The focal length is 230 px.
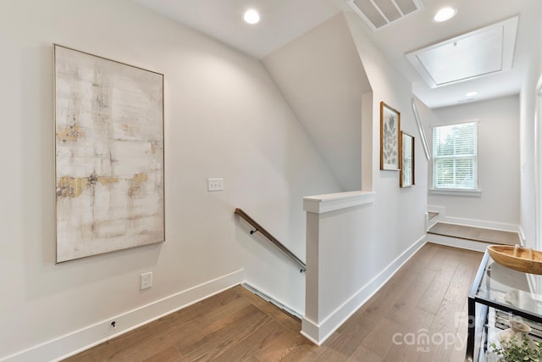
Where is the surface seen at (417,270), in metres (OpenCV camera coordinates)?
(1.82, 1.11, 2.83)

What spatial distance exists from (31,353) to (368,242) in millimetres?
2585

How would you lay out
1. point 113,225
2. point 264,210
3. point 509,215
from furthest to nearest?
1. point 509,215
2. point 264,210
3. point 113,225

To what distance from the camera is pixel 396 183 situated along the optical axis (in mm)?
2854

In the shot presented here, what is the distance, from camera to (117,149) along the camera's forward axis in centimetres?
164

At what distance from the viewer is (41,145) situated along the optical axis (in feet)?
4.59

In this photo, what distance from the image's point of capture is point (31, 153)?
1.37 meters

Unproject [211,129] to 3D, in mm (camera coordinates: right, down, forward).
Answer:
(-568, -491, 2180)

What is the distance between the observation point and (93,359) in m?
1.47

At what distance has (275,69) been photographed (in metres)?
2.64

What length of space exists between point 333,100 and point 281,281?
2247 millimetres

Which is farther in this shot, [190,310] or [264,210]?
[264,210]

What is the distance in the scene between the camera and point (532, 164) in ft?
8.20

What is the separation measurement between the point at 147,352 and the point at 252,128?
2090mm

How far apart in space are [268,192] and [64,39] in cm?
206

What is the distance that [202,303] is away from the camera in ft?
6.82

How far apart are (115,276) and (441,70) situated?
4.15 metres

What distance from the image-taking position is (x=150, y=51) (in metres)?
1.81

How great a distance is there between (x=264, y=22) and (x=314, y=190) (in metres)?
2.12

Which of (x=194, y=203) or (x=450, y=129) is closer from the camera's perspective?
(x=194, y=203)

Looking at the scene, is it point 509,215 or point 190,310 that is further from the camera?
point 509,215

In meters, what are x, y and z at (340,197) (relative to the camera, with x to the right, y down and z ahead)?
(0.54, 0.13, 1.79)

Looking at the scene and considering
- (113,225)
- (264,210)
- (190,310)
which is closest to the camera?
(113,225)
